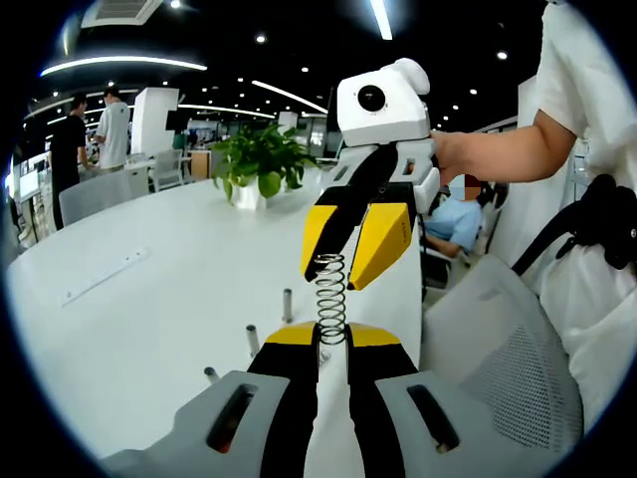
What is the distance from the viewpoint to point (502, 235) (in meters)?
2.14

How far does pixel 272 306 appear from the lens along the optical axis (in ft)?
1.02

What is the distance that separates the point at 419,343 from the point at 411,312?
0.07 meters

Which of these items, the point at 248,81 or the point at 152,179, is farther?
the point at 248,81

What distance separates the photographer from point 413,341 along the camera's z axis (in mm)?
271

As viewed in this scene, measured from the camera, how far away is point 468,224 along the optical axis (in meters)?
0.89

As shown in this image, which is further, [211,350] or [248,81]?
[248,81]

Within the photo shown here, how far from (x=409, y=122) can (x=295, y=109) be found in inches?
251.89

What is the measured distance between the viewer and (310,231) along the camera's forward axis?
0.12 meters

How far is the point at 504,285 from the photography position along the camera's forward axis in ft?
0.64

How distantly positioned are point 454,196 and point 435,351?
1.01 meters

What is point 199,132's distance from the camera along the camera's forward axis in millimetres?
4732

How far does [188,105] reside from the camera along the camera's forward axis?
4009 mm

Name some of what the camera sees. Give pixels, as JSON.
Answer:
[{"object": "spring", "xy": [330, 293]}]

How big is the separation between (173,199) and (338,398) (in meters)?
0.93

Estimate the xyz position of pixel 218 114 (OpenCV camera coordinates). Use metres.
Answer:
(-3.237, -3.540, 4.906)

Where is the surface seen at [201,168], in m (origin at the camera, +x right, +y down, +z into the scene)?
(-2.721, -1.397, 3.811)

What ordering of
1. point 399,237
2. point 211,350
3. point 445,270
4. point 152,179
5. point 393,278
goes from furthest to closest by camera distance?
point 152,179 → point 445,270 → point 393,278 → point 211,350 → point 399,237
